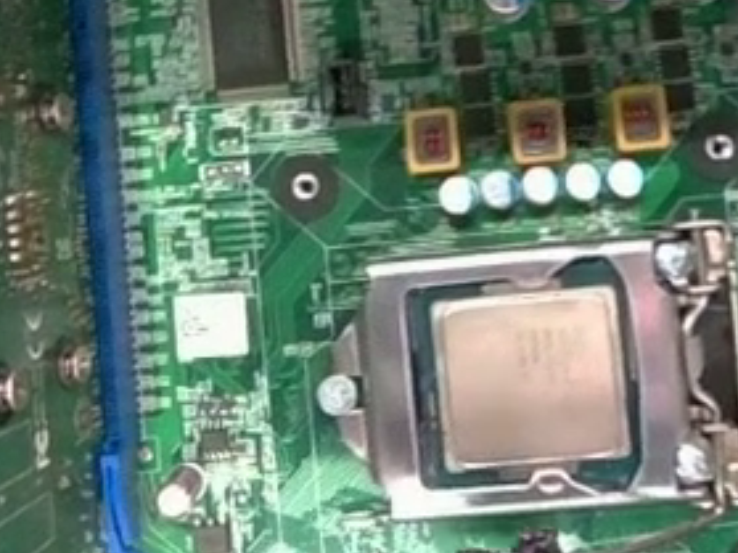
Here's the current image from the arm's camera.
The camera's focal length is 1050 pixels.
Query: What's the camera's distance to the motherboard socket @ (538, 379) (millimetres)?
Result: 185 millimetres
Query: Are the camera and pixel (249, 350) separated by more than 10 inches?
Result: no
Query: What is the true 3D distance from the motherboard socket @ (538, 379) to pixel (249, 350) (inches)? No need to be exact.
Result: 2 inches
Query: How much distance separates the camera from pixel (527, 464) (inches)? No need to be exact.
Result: 7 inches
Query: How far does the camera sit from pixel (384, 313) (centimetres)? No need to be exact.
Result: 19 centimetres
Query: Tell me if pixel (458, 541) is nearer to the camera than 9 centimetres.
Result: no
